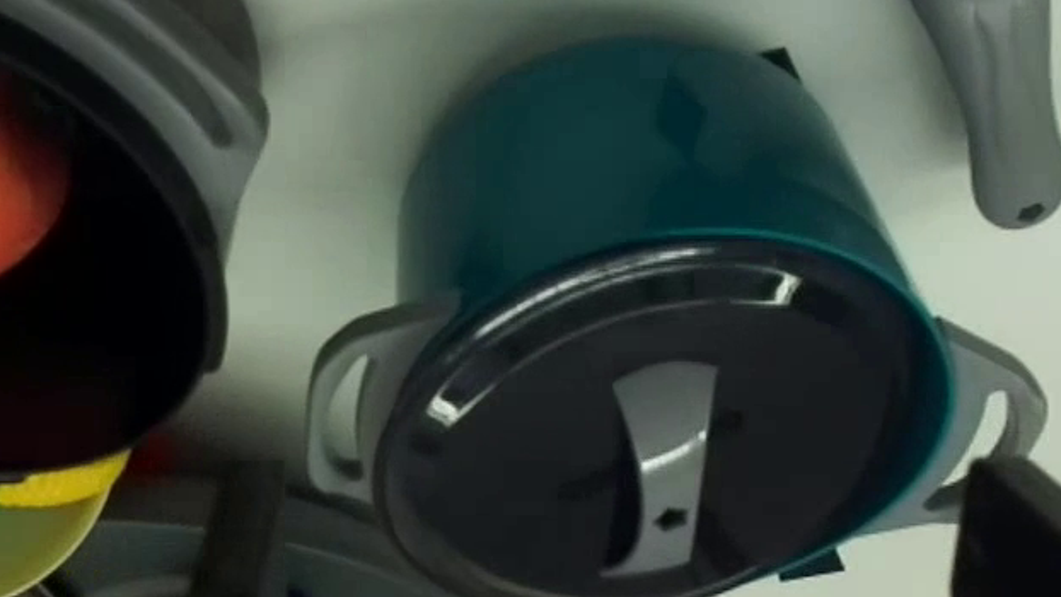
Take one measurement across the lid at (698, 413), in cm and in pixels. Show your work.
Physical span ≈ 11.0 cm
Endpoints: (383, 509), (931, 343)
Span in pixels = √((931 − 383)² + (509 − 343)²) = 573 px
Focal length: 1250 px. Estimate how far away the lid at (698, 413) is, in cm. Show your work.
Depth = focal length × physical span ÷ span in pixels = 1250 × 11.0 ÷ 573 = 24.0 cm
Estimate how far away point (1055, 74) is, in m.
0.289
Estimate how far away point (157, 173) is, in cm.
19.6
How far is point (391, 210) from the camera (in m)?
0.314
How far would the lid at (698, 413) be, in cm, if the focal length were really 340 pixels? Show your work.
Depth = focal length × physical span ÷ span in pixels = 340 × 11.0 ÷ 573 = 6.5 cm
